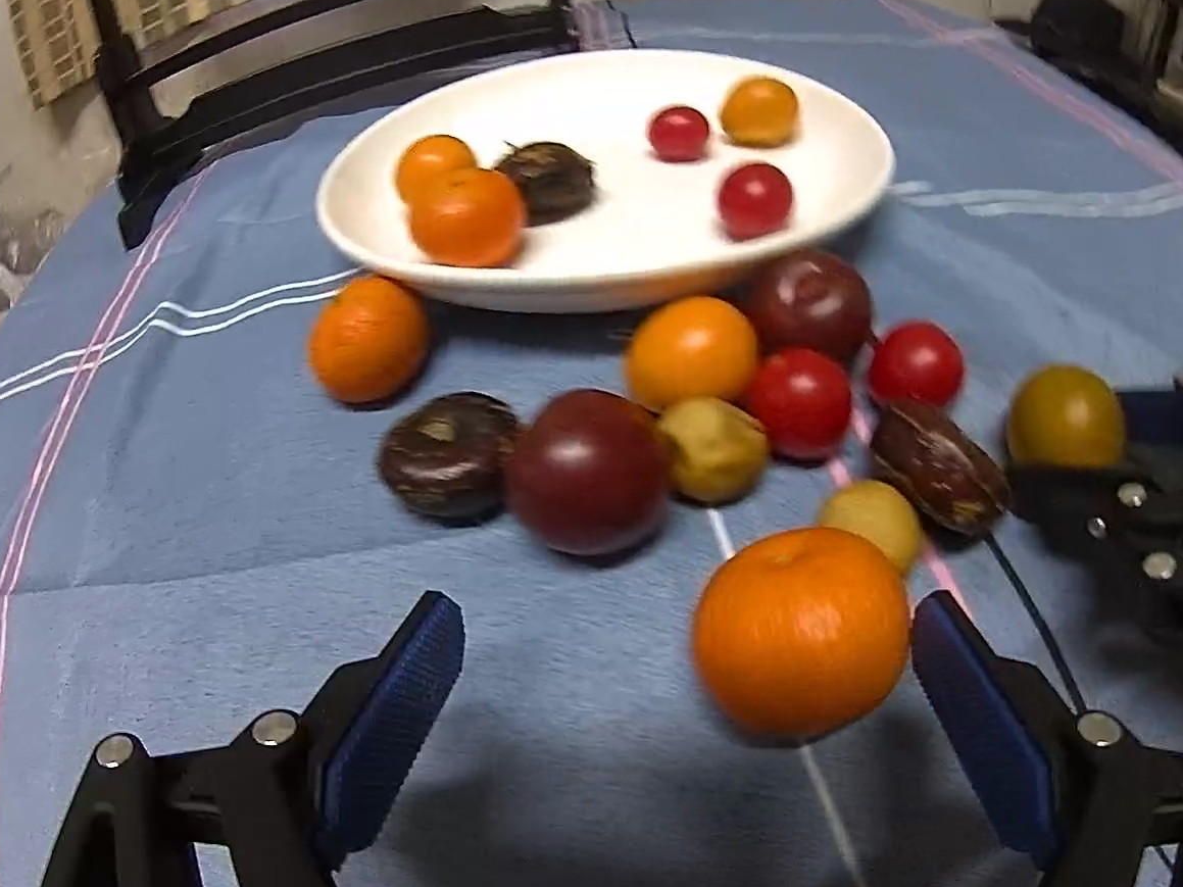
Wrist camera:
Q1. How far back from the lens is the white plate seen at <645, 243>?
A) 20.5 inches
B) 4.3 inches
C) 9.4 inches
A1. C

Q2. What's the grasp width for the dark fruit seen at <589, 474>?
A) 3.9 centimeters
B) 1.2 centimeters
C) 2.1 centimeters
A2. A

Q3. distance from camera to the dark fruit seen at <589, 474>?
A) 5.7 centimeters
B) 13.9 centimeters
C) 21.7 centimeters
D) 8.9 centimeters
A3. B

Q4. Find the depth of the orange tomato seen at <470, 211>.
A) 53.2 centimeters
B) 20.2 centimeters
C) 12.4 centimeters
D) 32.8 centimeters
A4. B

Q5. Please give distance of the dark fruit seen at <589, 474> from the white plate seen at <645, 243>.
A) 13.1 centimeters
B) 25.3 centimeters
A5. A

